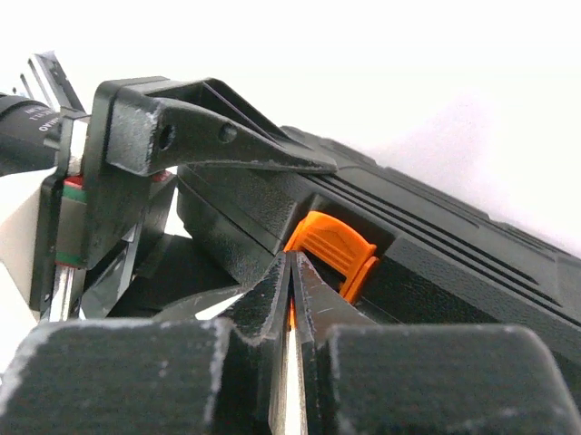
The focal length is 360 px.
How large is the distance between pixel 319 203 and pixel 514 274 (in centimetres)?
9.1

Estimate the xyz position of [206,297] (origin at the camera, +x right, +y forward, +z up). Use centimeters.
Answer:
(-4.4, 17.9, -3.9)

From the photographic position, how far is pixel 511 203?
0.228m

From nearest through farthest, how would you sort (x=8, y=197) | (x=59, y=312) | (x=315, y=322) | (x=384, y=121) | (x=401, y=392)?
(x=401, y=392) < (x=315, y=322) < (x=8, y=197) < (x=59, y=312) < (x=384, y=121)

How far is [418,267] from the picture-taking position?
0.143 metres

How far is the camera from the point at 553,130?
0.218m

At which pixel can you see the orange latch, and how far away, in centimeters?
(338, 243), 15.7 centimeters

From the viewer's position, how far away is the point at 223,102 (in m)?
0.162

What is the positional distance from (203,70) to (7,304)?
318 millimetres

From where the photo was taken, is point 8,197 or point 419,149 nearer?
point 8,197

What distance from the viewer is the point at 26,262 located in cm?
11.0

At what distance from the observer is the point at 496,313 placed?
13.4 cm

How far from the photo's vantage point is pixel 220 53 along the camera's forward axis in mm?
359

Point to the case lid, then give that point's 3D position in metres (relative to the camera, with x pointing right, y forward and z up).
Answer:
(454, 263), at (0.065, 0.145, -0.018)

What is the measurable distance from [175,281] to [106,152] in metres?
0.089

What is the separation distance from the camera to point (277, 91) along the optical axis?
1.056 feet

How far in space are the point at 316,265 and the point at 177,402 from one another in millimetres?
135

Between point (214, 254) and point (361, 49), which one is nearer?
point (214, 254)

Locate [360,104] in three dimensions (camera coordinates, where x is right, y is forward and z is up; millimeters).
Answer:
(53, 282, 92)
